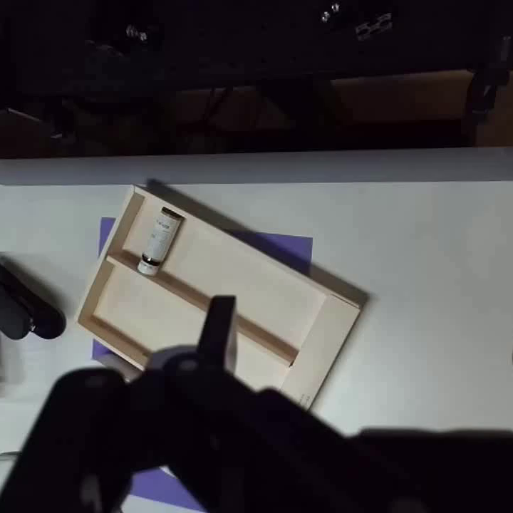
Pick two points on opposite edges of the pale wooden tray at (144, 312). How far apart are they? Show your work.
Actual size ≈ 29.0 cm
Edge pixels: (101, 256), (325, 375)
Size in the image = √((325 - 101)² + (375 - 256)²) = 254 px
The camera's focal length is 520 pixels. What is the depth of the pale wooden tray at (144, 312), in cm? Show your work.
Depth = focal length · actual size / size in the image = 520 · 29.0 / 254 = 59.4 cm
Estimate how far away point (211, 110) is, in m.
1.347
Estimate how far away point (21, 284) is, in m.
0.650
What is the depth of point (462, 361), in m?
0.525
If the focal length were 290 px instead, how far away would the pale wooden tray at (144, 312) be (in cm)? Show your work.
Depth = focal length · actual size / size in the image = 290 · 29.0 / 254 = 33.1 cm
